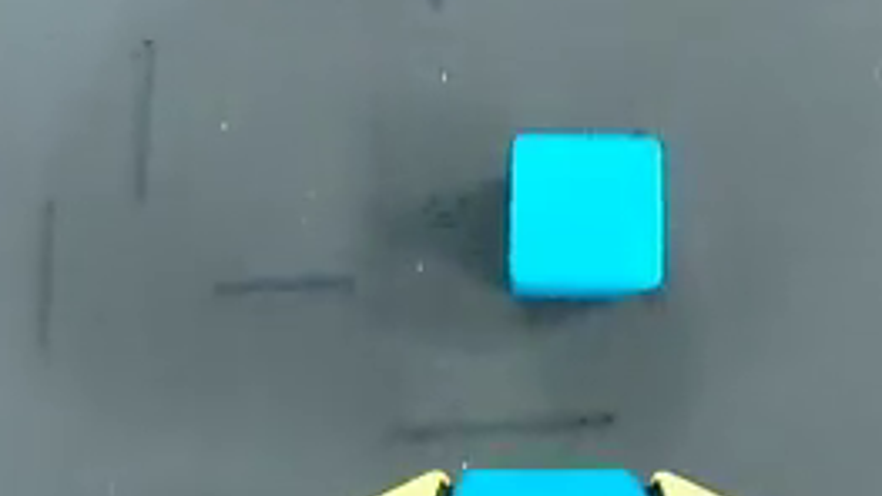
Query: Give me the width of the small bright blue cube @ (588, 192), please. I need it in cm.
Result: 3.0 cm
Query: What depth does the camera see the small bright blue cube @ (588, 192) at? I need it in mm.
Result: 141 mm
